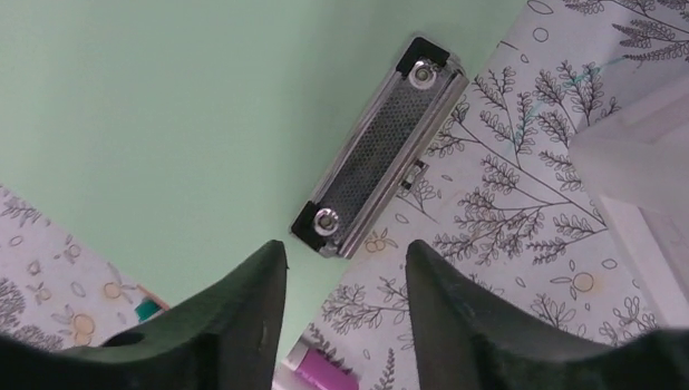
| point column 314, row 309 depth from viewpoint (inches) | 8.7 |
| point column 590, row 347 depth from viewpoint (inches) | 2.8 |
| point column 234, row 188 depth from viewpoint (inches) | 8.7 |
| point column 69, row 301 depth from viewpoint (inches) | 9.4 |
